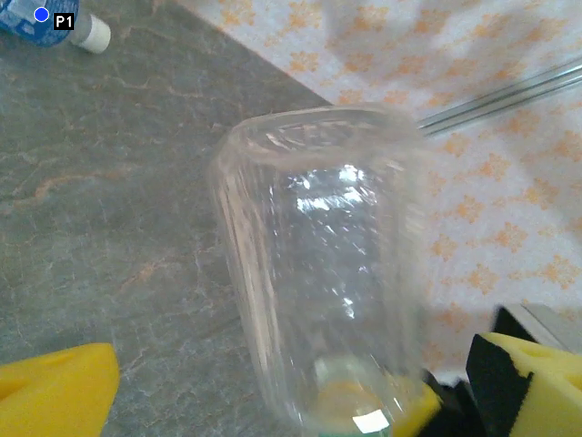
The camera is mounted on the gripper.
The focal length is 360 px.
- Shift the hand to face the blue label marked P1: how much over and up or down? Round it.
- left by 8 inches, then up by 4 inches
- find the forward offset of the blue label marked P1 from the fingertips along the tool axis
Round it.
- 10 inches
